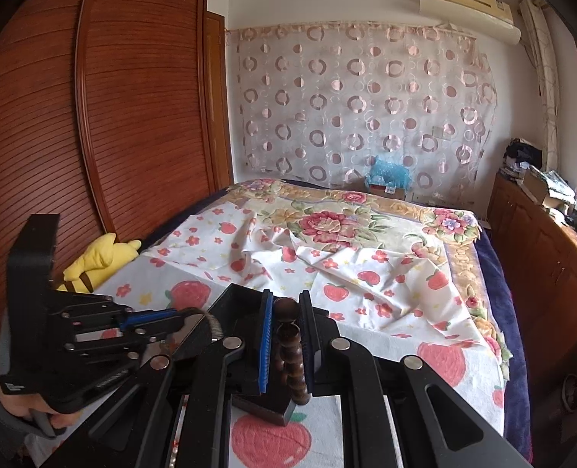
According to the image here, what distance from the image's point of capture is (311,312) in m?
0.101

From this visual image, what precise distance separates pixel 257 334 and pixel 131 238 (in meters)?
1.037

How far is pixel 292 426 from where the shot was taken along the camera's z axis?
0.180 m

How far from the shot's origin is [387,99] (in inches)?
59.71

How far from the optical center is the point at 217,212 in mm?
1086

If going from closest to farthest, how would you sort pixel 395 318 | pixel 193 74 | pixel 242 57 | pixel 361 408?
1. pixel 361 408
2. pixel 395 318
3. pixel 193 74
4. pixel 242 57

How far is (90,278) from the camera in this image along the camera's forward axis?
49.2 cm

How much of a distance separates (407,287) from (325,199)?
29.11 inches

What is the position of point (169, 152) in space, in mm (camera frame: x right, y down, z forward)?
(-573, -399, 991)

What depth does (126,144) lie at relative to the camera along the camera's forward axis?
74.9 cm

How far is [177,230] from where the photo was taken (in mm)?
879

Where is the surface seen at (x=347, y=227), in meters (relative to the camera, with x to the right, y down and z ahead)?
(0.271, -0.031, 1.056)

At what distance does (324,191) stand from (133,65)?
4.001ft

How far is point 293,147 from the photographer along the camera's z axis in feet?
6.645

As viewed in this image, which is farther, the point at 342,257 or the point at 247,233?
the point at 247,233

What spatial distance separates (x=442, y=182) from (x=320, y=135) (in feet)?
3.619

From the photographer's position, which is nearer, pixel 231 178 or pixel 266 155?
pixel 266 155

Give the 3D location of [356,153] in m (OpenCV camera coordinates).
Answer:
(0.573, -0.683, 1.848)

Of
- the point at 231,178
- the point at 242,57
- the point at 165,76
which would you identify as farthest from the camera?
the point at 231,178

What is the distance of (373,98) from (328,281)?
5.165 feet

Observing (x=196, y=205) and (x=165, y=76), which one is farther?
(x=196, y=205)

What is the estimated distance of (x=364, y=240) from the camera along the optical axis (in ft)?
3.128

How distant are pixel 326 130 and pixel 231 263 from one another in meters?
1.498
